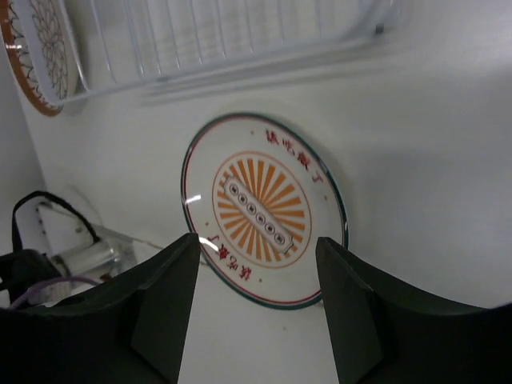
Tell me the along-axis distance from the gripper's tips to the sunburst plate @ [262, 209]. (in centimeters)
11.5 cm
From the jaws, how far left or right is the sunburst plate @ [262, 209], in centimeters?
0.5 cm to the right
